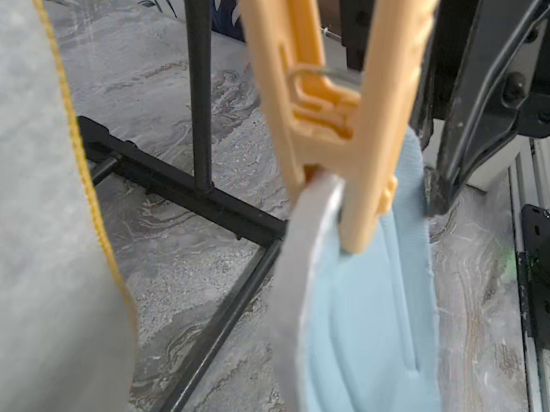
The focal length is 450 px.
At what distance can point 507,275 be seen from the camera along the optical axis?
1.553 ft

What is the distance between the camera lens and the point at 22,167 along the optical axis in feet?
0.518

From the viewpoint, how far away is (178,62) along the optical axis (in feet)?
2.132

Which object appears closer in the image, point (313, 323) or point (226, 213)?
point (313, 323)

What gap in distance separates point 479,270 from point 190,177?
0.328 metres

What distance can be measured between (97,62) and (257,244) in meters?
0.317

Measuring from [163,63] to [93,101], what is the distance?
0.354 feet

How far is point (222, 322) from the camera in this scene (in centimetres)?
40.8

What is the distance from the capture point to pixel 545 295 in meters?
0.446

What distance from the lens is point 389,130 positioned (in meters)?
0.073

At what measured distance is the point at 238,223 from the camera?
1.544 feet

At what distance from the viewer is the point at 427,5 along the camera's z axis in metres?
0.066

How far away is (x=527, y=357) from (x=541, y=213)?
20.5cm

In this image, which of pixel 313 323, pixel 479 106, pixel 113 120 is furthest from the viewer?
pixel 113 120

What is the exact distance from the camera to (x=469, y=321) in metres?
0.431

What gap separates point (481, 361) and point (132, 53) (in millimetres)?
555

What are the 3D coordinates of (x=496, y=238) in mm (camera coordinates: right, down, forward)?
(273, 38, 507)

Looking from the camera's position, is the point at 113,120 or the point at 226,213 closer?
the point at 226,213

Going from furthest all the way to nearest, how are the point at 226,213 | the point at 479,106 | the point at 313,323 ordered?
1. the point at 226,213
2. the point at 479,106
3. the point at 313,323

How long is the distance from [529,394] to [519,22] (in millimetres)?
381

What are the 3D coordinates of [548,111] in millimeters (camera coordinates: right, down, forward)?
(117, -39, 170)

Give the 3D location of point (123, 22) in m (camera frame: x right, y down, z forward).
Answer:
(-0.195, -0.237, 0.688)

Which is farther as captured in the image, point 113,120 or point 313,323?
point 113,120
